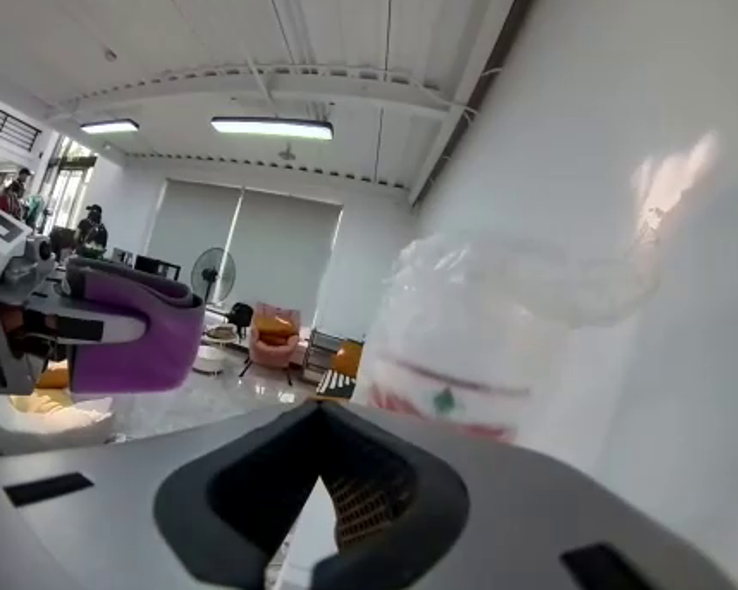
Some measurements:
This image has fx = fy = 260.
- Say the depth of point (455, 64). In metres, please.
- The camera sees point (455, 64) at a depth of 1.41 m.
- From the camera's point of view, is point (494, 215) more than 0.5 m away?
- yes
- Let me know the depth of point (336, 74). In metres, please.
- From the lens, point (336, 74) is about 1.67 m away.
- At what distance from the camera does point (300, 226) appear in metres?
- From the lens, point (300, 226) is about 3.65 m away.
- Report the depth value at point (209, 61). In metres, please.
- Seen from the camera, point (209, 61) lies at a depth of 1.42 m.
